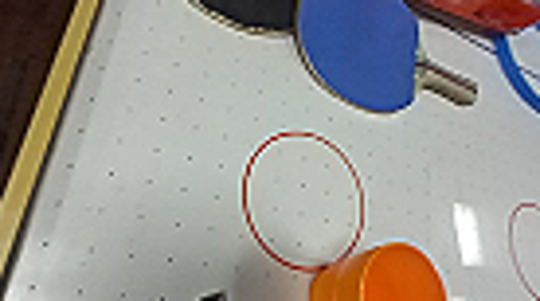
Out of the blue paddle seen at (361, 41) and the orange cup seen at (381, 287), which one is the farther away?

The blue paddle

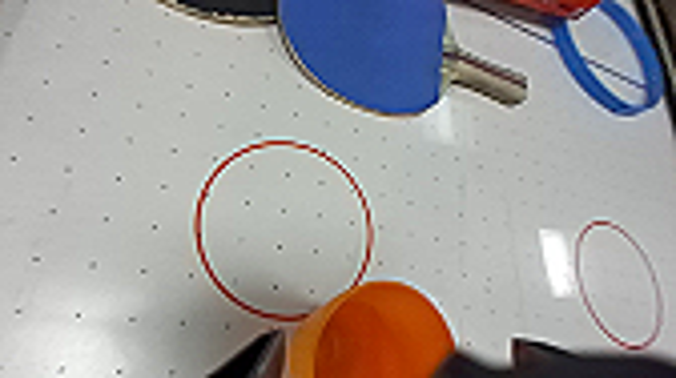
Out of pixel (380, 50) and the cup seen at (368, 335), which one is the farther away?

Pixel (380, 50)

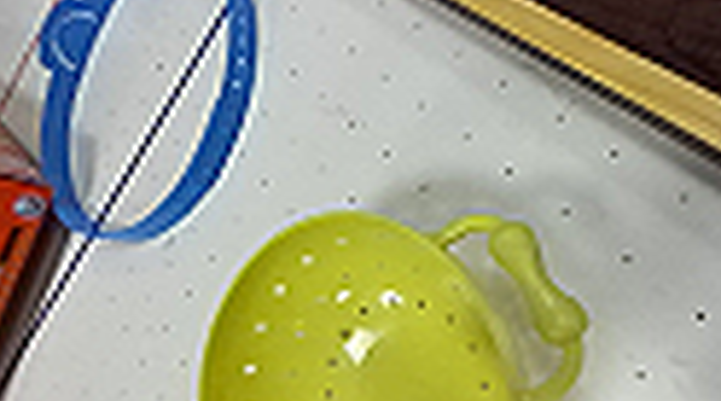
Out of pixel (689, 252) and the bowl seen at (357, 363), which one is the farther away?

The bowl seen at (357, 363)

